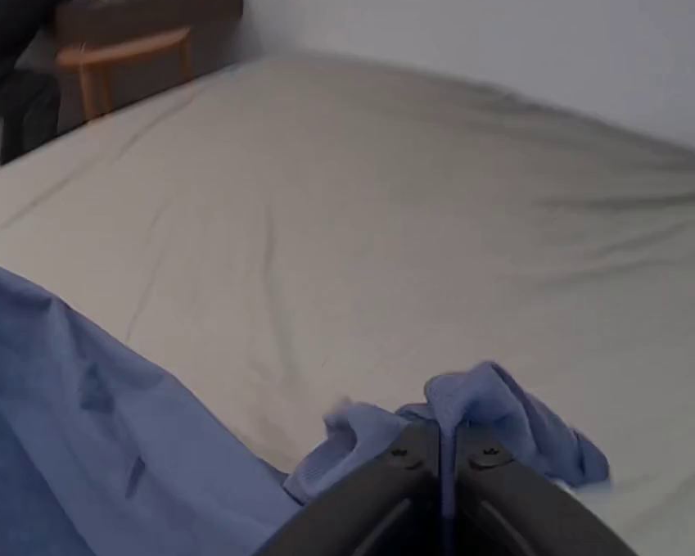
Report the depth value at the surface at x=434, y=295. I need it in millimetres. 563 millimetres or so.
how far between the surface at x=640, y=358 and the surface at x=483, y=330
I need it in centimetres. Best guess: 19.3 centimetres.
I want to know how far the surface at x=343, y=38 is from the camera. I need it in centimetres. Roughly 134.8 centimetres from the viewpoint.
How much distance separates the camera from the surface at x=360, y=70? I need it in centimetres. That's 127.0 centimetres.
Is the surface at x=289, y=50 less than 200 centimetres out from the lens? yes
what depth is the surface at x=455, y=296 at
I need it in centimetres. Depth: 56.1 centimetres.
